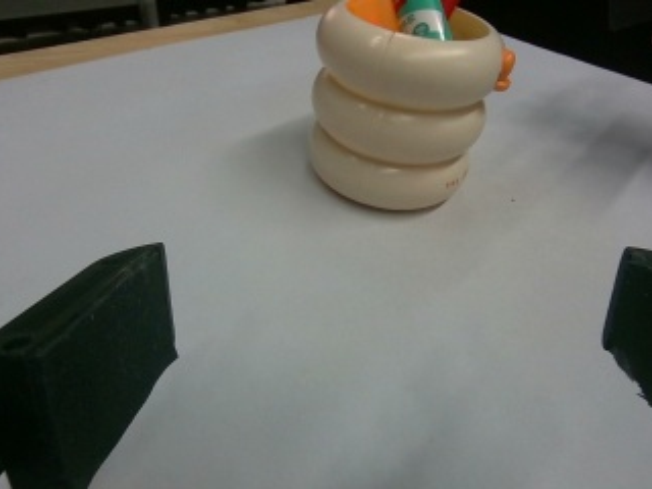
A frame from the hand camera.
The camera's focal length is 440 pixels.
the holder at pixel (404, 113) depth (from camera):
22 centimeters.
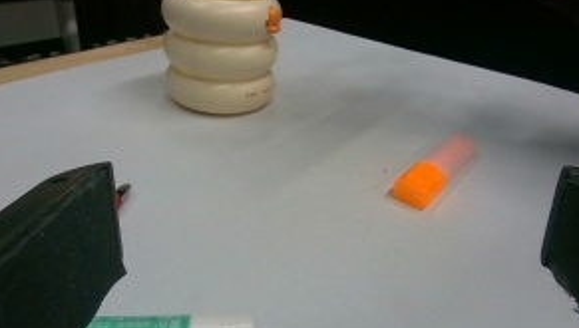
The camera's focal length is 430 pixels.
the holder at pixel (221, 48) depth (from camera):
36 centimeters.
